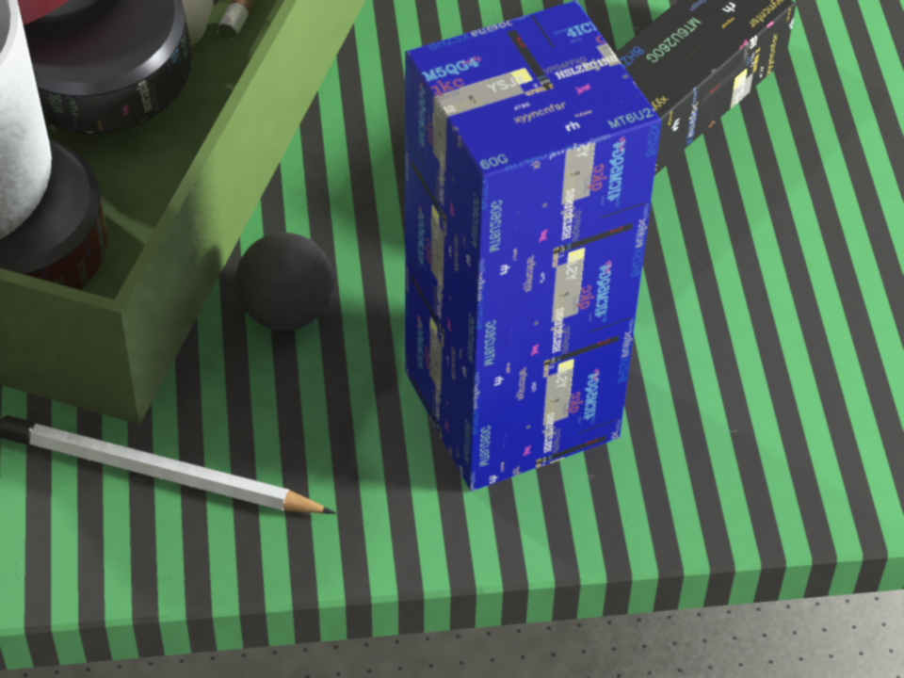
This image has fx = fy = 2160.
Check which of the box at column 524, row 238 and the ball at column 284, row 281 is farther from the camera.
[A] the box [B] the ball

B

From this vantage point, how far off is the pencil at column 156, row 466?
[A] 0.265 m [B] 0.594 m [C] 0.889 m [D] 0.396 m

C

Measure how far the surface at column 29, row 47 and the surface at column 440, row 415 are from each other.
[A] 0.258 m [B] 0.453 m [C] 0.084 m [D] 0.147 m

A

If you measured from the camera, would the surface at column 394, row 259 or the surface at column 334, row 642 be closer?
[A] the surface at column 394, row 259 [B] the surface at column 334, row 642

A

